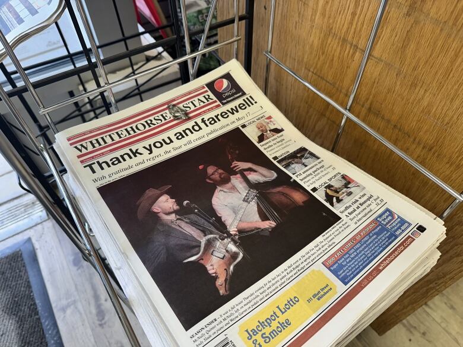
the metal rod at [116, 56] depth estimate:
724 millimeters
